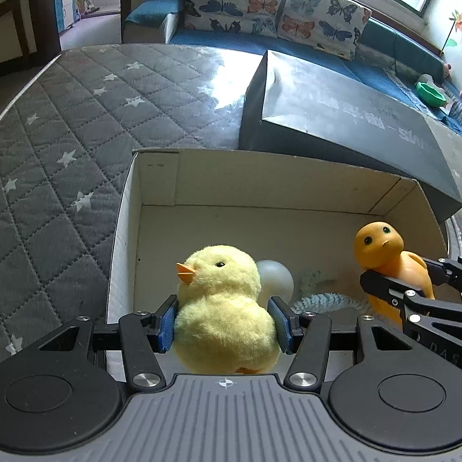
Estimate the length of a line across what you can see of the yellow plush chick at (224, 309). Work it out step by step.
Physical size ~ 4.0 cm
Endpoints: (178, 312), (262, 308)
Size in the image = sqrt((262 - 178)**2 + (312 - 308)**2) = 84 px
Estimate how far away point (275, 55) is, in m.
0.289
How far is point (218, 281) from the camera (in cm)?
12.6
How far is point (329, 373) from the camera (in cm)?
17.8
